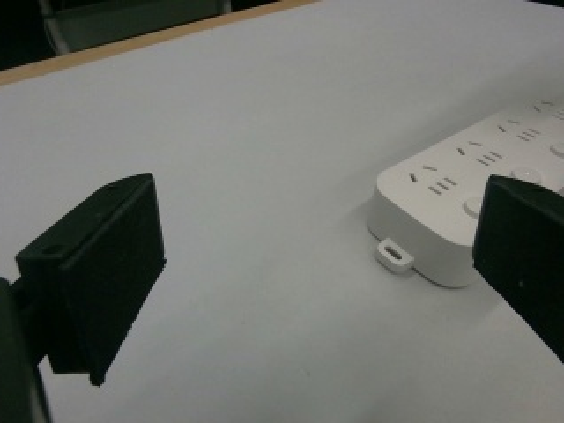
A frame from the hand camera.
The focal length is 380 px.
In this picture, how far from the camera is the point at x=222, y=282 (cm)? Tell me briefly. 20.3 centimeters from the camera.
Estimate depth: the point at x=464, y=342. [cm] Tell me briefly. 17.2 centimeters or so.
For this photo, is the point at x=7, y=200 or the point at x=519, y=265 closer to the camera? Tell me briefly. It's the point at x=519, y=265.
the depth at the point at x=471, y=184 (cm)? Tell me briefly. It's 20.5 centimeters away.
